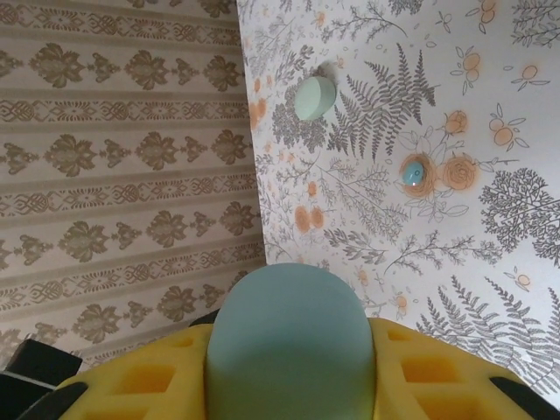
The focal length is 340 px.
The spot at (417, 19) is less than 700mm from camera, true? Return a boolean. True
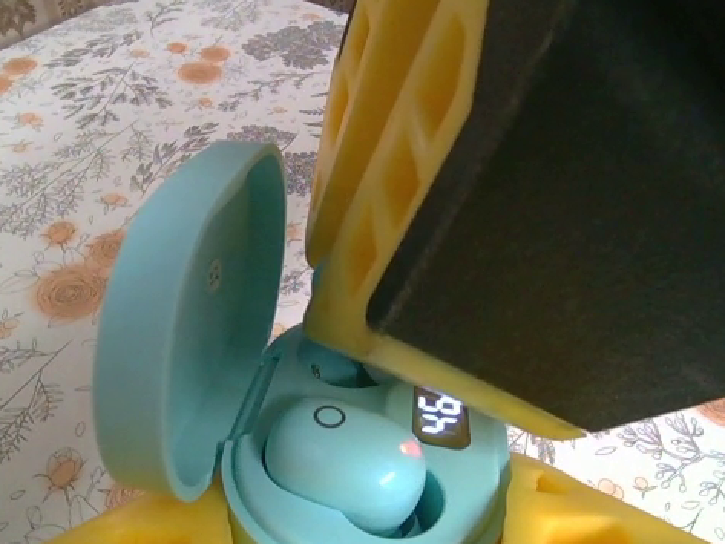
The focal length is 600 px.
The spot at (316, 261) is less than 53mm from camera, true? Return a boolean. False
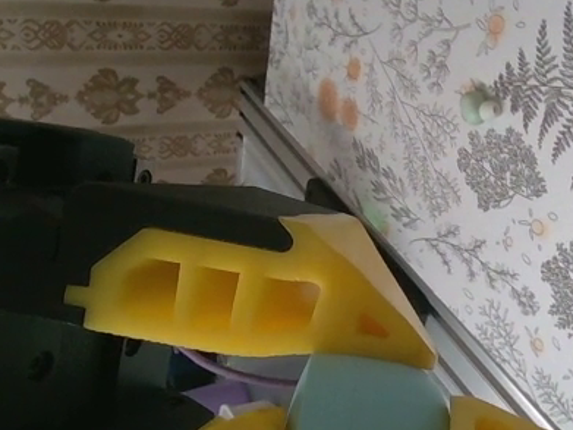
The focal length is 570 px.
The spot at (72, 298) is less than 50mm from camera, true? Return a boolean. False
